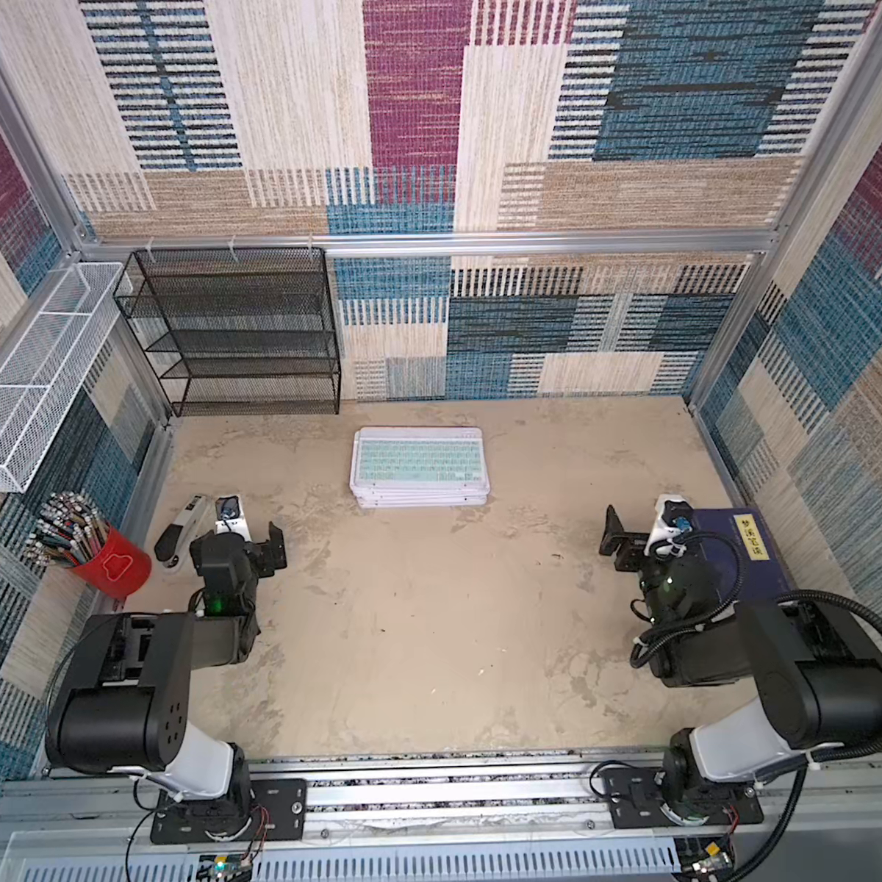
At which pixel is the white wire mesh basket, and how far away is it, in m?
(9, 429), 0.733 m
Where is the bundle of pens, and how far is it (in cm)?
(70, 529), 83.3 cm
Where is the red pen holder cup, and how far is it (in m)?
(120, 568), 0.898 m
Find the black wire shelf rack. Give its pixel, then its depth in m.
(223, 331), 1.120 m
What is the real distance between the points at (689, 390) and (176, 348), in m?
1.10
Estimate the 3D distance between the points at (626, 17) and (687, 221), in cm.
34.7
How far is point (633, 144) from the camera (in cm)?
85.4
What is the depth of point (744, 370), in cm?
110.0
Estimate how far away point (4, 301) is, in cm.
79.6
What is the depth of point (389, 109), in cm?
80.4
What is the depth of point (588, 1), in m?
0.71
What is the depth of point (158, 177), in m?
0.87
